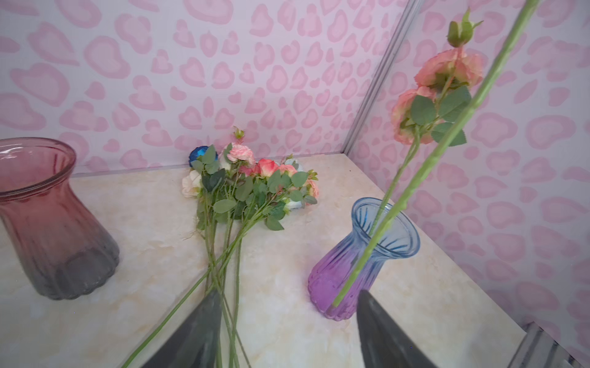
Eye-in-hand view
[request] If the pink vase at (66, 249) were shoved sideways into the stem at (414, 146), which side of the pink vase at (66, 249) would take the hit, left or right, as the camera sees it?
[reply] right
[request] Which direction, left or right from the camera's perspective, does the stem at (414, 146) travel if someone pushes it directly away from the pink vase at (66, 249)?
[reply] right
